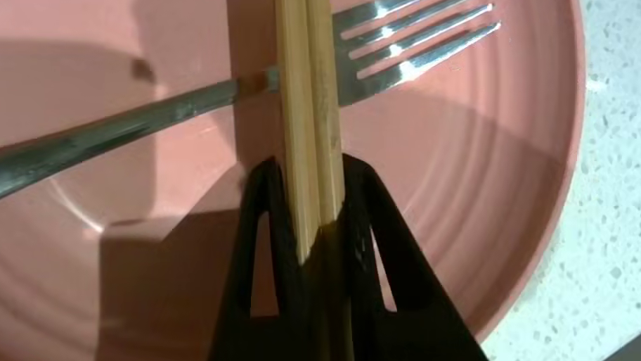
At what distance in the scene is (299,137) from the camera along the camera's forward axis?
11.0cm

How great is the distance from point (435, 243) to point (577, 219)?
0.175ft

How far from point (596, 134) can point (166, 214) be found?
0.142 metres

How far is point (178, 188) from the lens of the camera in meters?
0.125

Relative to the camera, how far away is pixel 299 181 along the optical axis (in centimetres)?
10.8

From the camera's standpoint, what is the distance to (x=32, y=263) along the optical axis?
10.9 centimetres

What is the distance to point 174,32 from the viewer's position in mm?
125

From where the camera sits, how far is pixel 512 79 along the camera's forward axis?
0.147m

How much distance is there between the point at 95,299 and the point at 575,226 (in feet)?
0.491

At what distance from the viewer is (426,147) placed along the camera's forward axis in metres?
0.145

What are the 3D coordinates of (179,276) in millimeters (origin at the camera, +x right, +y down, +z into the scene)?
(-39, 27, 123)

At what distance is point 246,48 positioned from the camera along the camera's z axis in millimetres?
132

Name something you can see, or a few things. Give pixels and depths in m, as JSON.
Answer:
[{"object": "fork", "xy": [116, 129], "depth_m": 0.113}, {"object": "chopsticks", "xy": [305, 41], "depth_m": 0.112}]

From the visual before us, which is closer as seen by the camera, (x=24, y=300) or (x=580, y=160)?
(x=24, y=300)

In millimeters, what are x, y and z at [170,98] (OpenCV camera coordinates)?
(-41, -22, 123)

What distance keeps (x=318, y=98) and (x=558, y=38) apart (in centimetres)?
7.9
